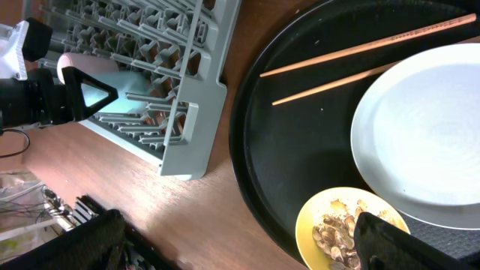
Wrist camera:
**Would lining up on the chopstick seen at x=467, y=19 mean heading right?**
Yes

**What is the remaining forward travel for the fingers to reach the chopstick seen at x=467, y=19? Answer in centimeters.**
21.1

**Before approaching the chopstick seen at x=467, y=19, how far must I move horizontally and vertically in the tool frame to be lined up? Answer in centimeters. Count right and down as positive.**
[23.9, -7.6]

